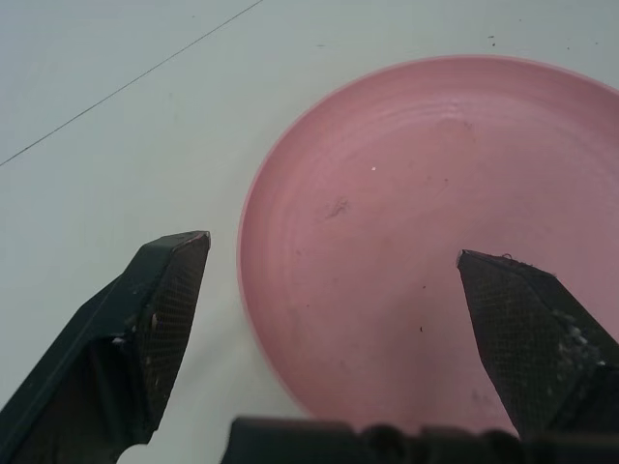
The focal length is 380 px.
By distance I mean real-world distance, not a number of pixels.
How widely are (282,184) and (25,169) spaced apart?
0.18m

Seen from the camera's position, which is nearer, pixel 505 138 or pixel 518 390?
pixel 518 390

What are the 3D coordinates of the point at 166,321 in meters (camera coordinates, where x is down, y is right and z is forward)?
(0.017, -0.027, 0.073)

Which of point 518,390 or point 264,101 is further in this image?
point 264,101

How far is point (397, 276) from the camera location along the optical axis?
0.17 meters

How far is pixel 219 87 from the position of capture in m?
0.23

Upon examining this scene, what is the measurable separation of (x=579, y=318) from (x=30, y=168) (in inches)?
11.32

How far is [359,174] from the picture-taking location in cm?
18.7

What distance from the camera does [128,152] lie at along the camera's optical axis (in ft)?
0.74

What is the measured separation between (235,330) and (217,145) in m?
0.10

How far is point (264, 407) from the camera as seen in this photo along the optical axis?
15.2 centimetres

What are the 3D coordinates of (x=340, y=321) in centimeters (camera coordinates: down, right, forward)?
(3.7, 1.3, 16.1)

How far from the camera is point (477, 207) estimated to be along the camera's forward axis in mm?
175

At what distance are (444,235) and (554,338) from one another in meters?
0.11

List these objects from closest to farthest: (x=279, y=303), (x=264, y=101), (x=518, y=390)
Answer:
(x=518, y=390)
(x=279, y=303)
(x=264, y=101)

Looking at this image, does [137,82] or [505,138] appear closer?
[505,138]

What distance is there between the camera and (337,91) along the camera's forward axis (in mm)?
187

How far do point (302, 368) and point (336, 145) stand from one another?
10.7 centimetres

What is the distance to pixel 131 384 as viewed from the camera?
63mm

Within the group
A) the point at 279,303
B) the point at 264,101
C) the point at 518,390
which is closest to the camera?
the point at 518,390

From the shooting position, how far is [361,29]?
0.746 feet

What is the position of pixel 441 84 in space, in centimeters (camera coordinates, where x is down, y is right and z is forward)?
(-7.4, 6.5, 18.7)

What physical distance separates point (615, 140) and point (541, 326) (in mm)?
149
